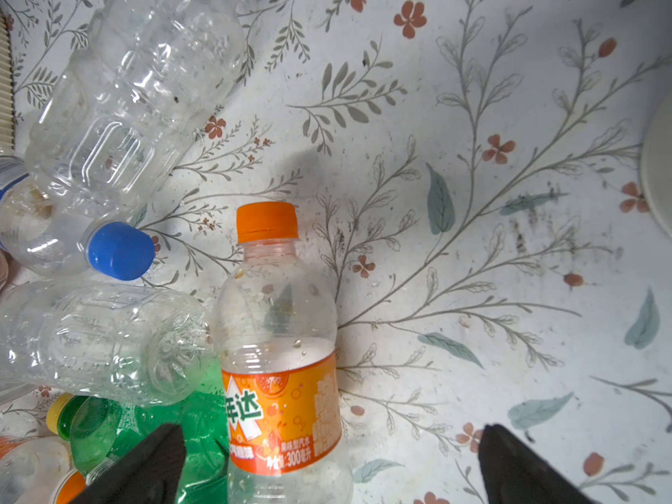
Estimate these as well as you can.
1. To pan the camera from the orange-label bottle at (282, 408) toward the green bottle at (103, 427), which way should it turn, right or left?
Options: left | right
left
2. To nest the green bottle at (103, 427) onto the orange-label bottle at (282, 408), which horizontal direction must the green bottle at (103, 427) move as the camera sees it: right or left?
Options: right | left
right
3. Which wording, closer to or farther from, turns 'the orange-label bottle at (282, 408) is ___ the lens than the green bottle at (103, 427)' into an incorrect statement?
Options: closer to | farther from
farther from
